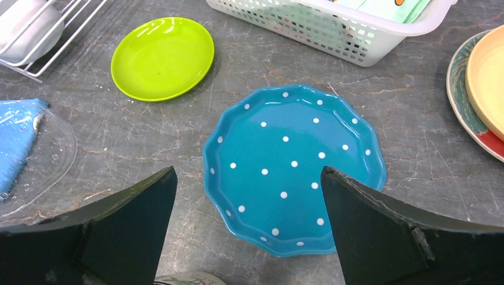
> In screen terms, is the lime-green plate at [163, 54] up or down from the blue dotted scalloped plate at [293, 130]?
Up
> With the lime-green plate at [163, 54] as the goal, is the required motion of the white bowl at [18, 14] to the left or to the right in the image?
Right
> Is the lime-green plate at [163, 54] over 0.22 metres wide? Yes or no?
No
> Versus the lime-green plate at [163, 54], is the blue dotted scalloped plate at [293, 130] further right or further left in the image?
Right
> Using the white bowl at [18, 14] as the origin, is the blue dotted scalloped plate at [293, 130] up or down along the image's vertical axis?
Down
